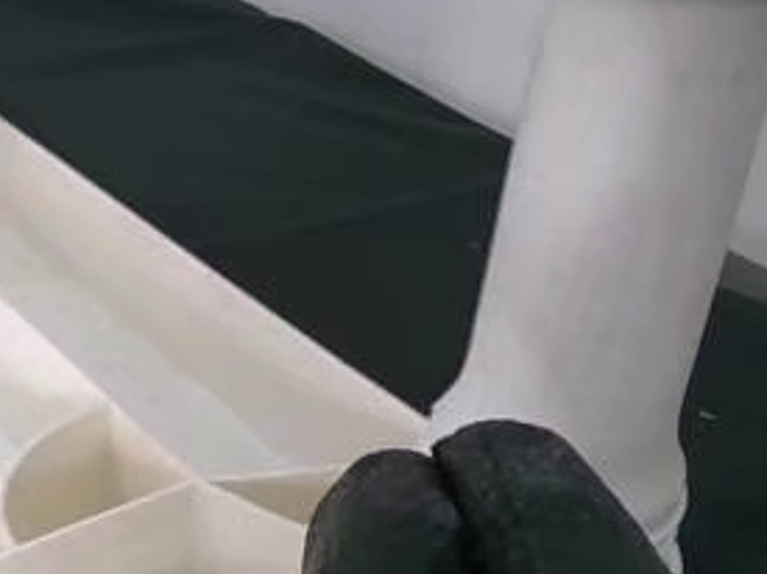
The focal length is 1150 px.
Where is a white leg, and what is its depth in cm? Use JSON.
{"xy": [648, 101], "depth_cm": 17.8}
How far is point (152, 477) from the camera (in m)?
0.233
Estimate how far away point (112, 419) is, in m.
0.239
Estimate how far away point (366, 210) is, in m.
0.433
